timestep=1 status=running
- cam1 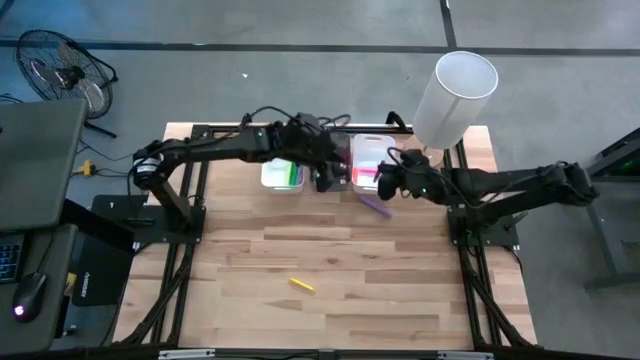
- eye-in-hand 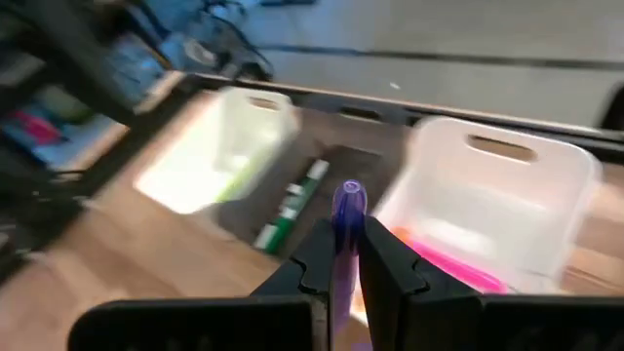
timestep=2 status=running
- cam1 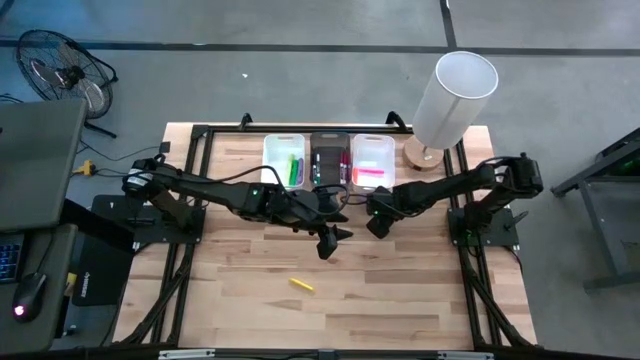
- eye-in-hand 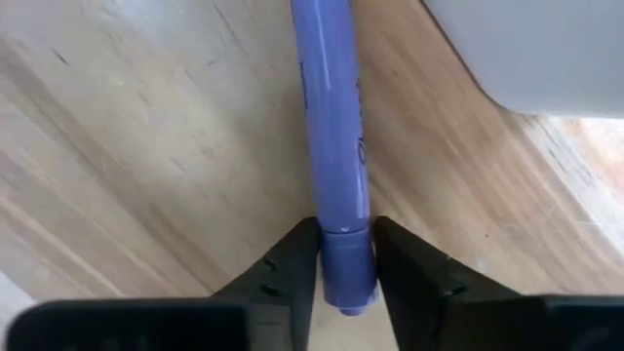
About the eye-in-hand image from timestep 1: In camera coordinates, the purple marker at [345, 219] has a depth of 92 mm.
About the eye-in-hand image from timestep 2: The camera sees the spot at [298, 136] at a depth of 102 mm.
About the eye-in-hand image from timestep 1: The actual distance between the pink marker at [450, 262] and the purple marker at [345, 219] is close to 228 mm.
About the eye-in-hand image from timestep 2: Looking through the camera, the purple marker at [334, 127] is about 86 mm away.
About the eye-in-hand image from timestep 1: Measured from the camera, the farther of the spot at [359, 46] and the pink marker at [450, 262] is the spot at [359, 46].
